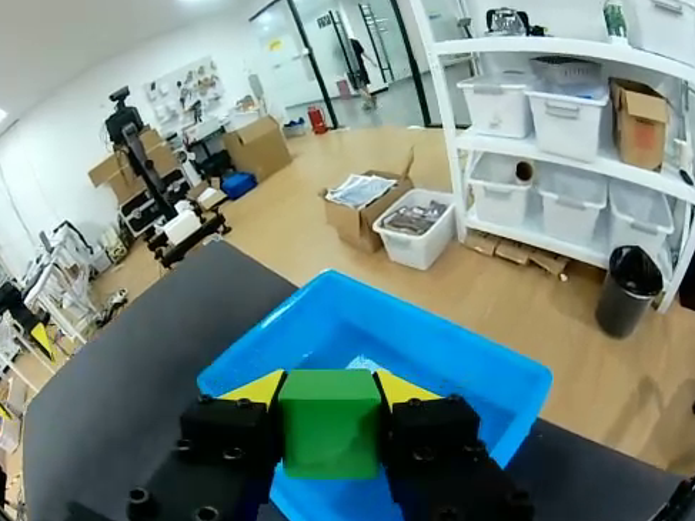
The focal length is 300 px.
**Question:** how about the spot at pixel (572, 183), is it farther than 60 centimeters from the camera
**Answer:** yes

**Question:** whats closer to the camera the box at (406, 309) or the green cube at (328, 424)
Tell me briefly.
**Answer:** The green cube sits closer.

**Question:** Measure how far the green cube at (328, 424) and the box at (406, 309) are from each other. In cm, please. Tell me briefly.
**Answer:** They're about 15.2 centimeters apart.

